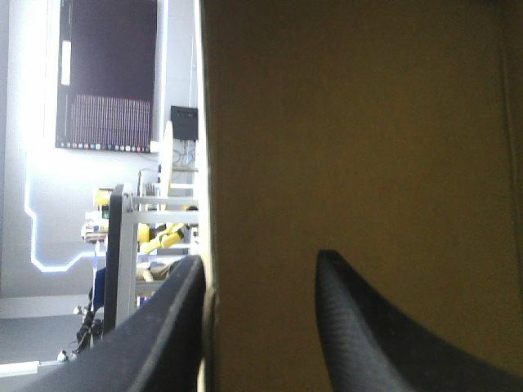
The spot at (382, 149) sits 17.7 cm from the camera.
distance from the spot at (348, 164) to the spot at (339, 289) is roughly 8.7 cm
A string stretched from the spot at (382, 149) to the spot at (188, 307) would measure 11.8 cm.
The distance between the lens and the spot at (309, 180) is 16.5 cm.
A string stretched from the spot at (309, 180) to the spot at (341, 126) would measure 2.8 cm.
